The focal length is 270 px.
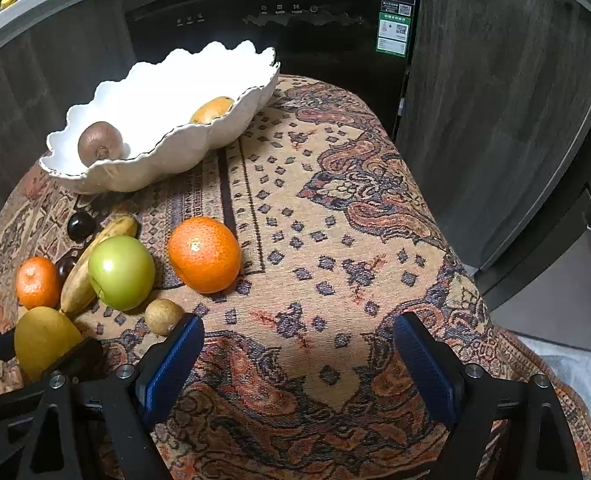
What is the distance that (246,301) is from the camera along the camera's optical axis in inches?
6.27

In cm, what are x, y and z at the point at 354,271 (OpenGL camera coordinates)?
(3.7, -2.0, -16.6)

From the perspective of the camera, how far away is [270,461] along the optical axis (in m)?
0.103

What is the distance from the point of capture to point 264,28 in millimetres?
341

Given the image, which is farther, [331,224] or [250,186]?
[250,186]

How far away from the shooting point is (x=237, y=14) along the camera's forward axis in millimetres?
328

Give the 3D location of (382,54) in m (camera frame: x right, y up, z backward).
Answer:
(0.128, 0.276, -0.316)

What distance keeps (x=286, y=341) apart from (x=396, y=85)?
396 millimetres

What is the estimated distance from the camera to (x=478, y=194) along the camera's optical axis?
17.19 inches

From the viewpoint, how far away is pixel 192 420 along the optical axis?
4.59 inches

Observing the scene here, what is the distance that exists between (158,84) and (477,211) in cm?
62.5

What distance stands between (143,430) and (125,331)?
4.99 inches

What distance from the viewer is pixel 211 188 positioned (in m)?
0.219

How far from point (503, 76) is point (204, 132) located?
40.7 cm

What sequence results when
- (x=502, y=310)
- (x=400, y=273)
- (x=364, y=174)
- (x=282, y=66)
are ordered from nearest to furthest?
1. (x=400, y=273)
2. (x=364, y=174)
3. (x=282, y=66)
4. (x=502, y=310)

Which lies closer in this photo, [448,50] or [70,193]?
[70,193]

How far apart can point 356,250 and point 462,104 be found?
0.342m

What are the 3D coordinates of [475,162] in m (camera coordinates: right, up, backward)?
(0.320, 0.138, -0.389)

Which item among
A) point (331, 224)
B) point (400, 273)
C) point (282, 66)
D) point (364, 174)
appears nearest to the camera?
point (400, 273)

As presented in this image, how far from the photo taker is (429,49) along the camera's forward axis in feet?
0.909

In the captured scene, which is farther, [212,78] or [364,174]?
[212,78]

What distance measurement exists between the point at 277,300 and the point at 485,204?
49.8 centimetres

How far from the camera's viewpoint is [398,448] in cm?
10.1
